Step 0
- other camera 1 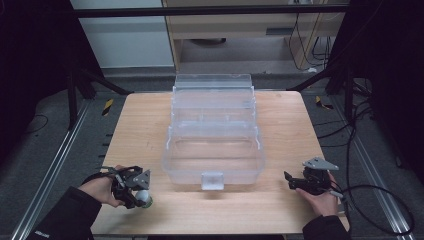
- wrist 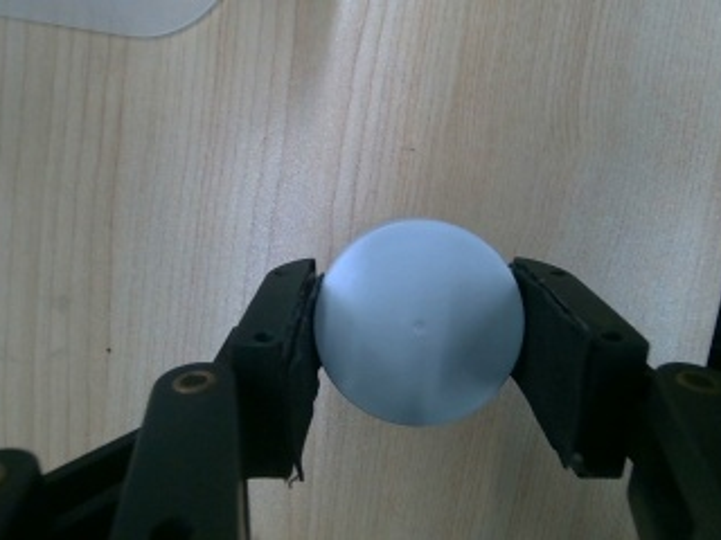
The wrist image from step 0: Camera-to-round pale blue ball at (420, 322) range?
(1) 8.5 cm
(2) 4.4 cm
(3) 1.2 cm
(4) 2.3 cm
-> (1)
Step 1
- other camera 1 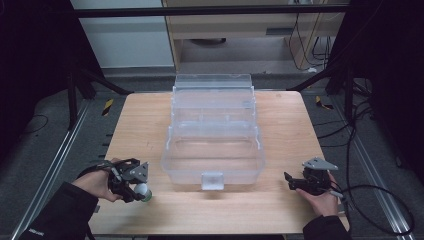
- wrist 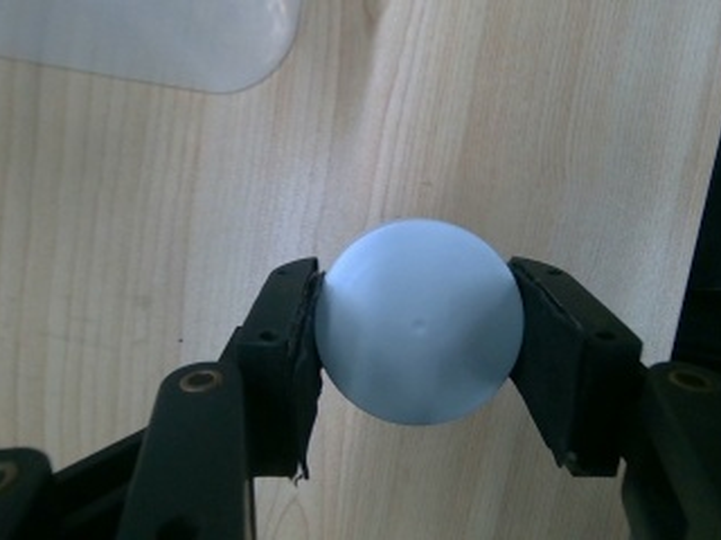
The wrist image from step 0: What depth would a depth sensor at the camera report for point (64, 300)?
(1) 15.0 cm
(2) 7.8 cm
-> (1)
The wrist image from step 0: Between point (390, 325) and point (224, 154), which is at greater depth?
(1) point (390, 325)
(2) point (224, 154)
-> (2)
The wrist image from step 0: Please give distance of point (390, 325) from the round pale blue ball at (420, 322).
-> 0.5 cm
